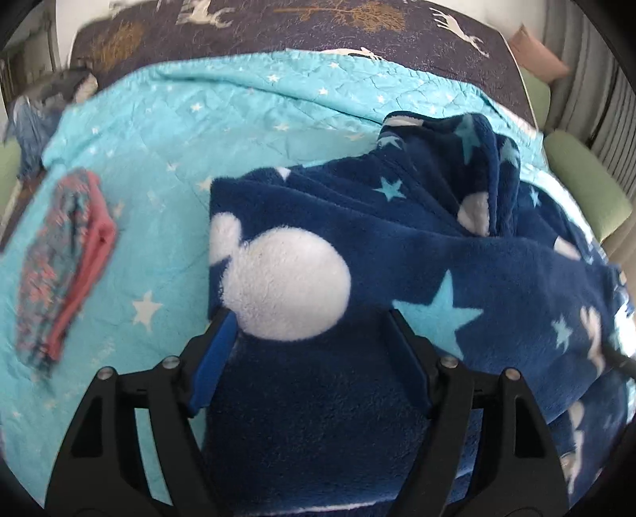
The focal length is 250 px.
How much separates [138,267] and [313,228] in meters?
0.129

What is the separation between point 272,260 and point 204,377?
0.203ft

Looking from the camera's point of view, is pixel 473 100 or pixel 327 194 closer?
pixel 327 194

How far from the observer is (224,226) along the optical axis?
0.123m

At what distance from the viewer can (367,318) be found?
108 millimetres

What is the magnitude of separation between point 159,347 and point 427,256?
6.15 inches

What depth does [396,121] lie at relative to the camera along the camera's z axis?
0.207 meters

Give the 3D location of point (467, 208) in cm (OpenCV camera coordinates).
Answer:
(11.5, -3.1, 14.8)

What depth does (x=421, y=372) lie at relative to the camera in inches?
2.65

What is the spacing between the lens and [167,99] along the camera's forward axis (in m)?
0.426

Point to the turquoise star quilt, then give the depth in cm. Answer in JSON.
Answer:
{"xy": [159, 131], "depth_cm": 39.2}

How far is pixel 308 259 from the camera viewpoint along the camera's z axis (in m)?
0.116

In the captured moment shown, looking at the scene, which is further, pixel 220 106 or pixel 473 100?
pixel 473 100

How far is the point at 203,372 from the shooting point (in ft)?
0.227

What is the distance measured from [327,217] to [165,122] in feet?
1.605

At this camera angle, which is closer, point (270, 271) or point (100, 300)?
point (270, 271)

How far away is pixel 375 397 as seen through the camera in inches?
3.33

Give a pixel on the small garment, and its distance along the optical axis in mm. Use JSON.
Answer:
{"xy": [397, 246], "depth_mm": 125}

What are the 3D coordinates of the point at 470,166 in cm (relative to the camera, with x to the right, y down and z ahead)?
(11.4, -6.1, 13.8)
